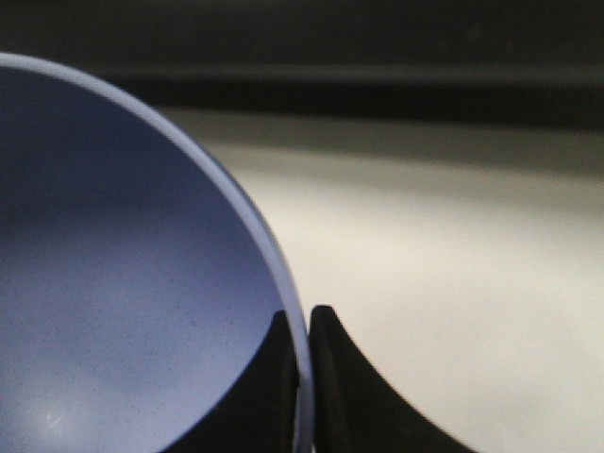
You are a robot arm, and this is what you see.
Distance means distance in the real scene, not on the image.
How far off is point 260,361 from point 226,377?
62 mm.
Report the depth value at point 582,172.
271 mm.
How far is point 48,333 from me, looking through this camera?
150 mm.
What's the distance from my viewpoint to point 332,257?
344 mm.
